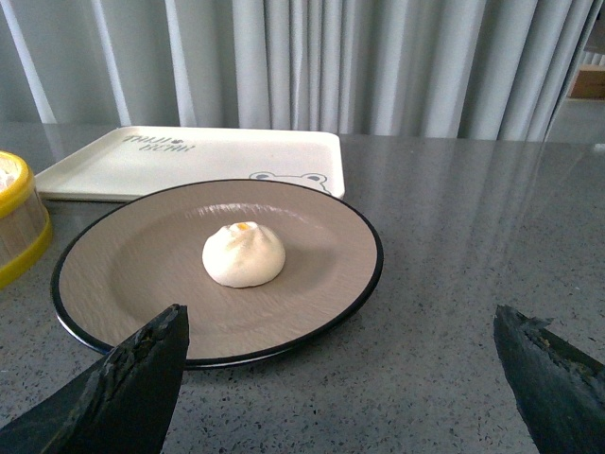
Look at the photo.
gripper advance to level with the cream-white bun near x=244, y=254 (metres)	0.137
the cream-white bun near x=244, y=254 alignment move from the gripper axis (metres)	0.048 left, 0.071 down
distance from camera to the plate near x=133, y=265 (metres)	0.278
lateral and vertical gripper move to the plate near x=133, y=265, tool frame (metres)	0.134 left, 0.091 down
